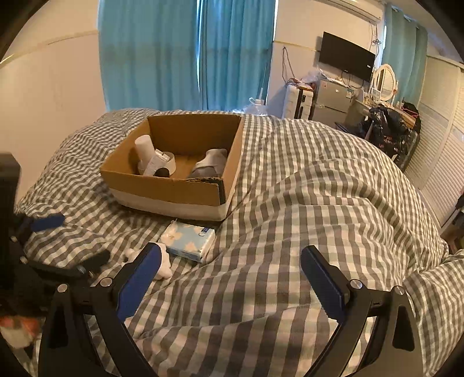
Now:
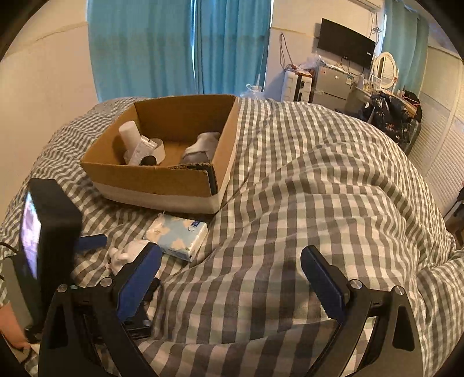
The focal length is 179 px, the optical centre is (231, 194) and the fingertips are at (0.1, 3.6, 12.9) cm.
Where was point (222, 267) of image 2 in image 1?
[230, 264]
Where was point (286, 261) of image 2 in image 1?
[282, 258]
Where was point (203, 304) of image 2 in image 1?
[215, 293]
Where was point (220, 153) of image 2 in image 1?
[228, 168]
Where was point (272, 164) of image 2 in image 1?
[272, 179]
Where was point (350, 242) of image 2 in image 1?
[335, 244]
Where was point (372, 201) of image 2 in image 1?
[358, 211]
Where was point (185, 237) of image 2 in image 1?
[196, 241]
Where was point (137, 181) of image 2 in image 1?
[152, 190]
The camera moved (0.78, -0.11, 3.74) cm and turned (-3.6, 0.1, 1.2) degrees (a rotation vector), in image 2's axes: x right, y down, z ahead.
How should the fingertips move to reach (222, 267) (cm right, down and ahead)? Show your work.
Match in image 1: (230, 264)
Lens distortion: small
Corrected for the turn = (230, 264) rotated by (3.6, -0.1, -1.2) degrees = (231, 251)
Shift in y = 251 - 267 = -16 px
Pixels from centre = 251 - 194 = 57 px
Depth = (focal length * move down - pixels from centre * move ahead) / shift = (179 * (-0.11) - 57 * 3.74) / (-16) = (-19.69 - 213.18) / (-16) = -232.87 / (-16) = 14.6 cm
Right of the camera: about -0.8 cm
Down from the camera: about 6.4 cm
Offset = (right, down, depth) - fingertips = (-0.8, 6.4, 14.6) - (0.1, 3.6, 12.9) = (-0.9, 2.8, 1.7) cm
Between the fingers? no
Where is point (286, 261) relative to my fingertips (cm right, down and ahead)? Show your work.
Match in image 1: (282, 258)
Lens distortion: small
Corrected for the turn = (282, 258) rotated by (3.6, -0.1, -1.2) degrees = (282, 245)
Shift in y = 245 - 261 = -16 px
Pixels from centre = 245 - 194 = 51 px
Depth = (focal length * move down - pixels from centre * move ahead) / shift = (179 * (-0.11) - 51 * 3.74) / (-16) = (-19.69 - 190.74) / (-16) = -210.43 / (-16) = 13.2 cm
Right of the camera: about 4.4 cm
Down from the camera: about 5.4 cm
Offset = (right, down, depth) - fingertips = (4.4, 5.4, 13.2) - (0.1, 3.6, 12.9) = (4.3, 1.8, 0.3) cm
Between the fingers? maybe
